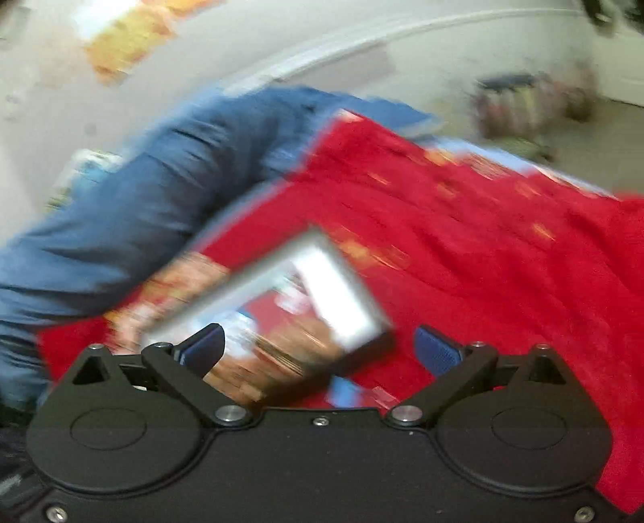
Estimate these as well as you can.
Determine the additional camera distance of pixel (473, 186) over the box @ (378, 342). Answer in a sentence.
The additional distance from the camera to pixel (473, 186), beyond the box @ (378, 342), is 12.8cm.
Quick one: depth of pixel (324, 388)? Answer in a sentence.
From the lens, pixel (324, 388) is about 23.3cm away.
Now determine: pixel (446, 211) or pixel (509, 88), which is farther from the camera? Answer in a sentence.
Out of pixel (446, 211) and pixel (509, 88), the one further from the camera is pixel (509, 88).
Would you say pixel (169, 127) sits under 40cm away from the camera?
no
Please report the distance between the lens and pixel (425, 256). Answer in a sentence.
The distance between the lens and pixel (425, 256) is 31.7cm.
